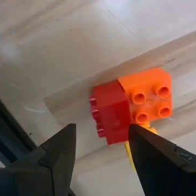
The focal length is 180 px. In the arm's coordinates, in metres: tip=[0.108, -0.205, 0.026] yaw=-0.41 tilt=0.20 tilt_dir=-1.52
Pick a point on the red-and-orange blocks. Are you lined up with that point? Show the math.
Red-and-orange blocks: at (131, 110)
Spot straight below the gripper: (100, 120)
Offset right in the image ≈ 0.023 m
Offset up in the image ≈ 0.003 m
Image right, in the arm's axes = (cos(yaw), sin(yaw)) = (cos(-0.41), sin(-0.41)) = (0.917, -0.399)
Image up, in the arm's axes = (-sin(yaw), cos(yaw)) = (0.399, 0.917)
Move = offset right × image right + offset up × image up = 0.023 × (0.917, -0.399) + 0.003 × (0.399, 0.917) = (0.022, -0.006) m
Goal = tip + move = (0.108, -0.205) + (0.022, -0.006) = (0.130, -0.211) m
Length of the move = √(0.022² + (-0.006)²) = 0.023 m
Lined up (within 0.02 m)? 0.023 ≥ 0.02, so no
